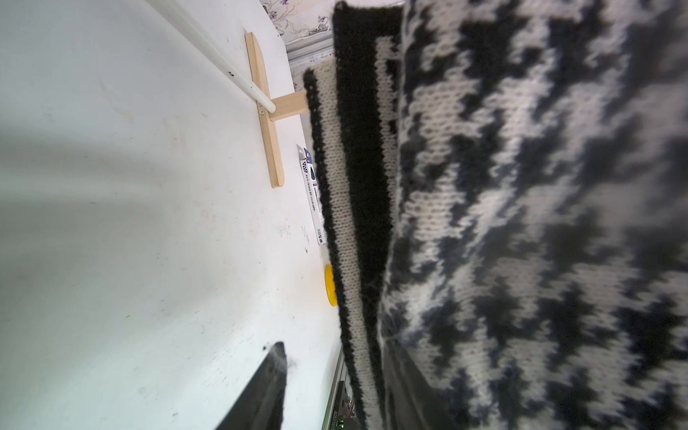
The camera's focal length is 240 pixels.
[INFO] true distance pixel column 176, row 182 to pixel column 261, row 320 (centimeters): 16
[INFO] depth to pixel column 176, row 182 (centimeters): 18
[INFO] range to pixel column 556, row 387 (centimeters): 10
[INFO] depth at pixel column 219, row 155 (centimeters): 24
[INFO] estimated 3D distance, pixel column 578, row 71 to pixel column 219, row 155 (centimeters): 26
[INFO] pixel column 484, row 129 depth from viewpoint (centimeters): 7
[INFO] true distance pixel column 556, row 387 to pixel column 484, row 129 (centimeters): 10
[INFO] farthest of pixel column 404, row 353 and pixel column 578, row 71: pixel column 404, row 353
